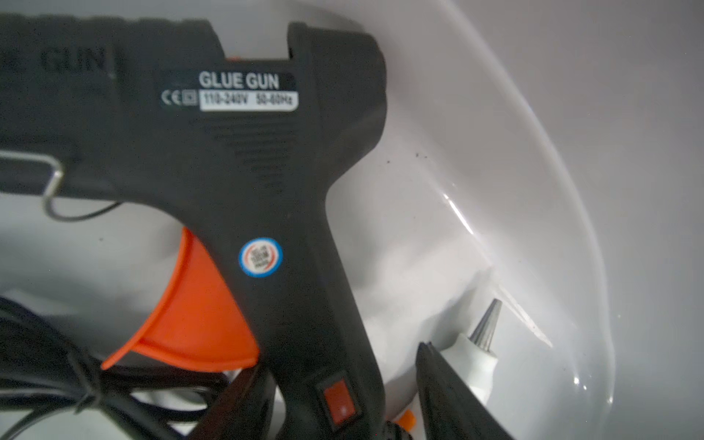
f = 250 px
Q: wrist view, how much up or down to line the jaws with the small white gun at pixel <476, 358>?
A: Down 0.02m
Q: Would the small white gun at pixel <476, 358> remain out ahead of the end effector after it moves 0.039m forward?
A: No
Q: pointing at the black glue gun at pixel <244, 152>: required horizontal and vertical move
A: Left 0.03m, then up 0.07m
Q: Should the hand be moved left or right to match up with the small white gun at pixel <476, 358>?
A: Right
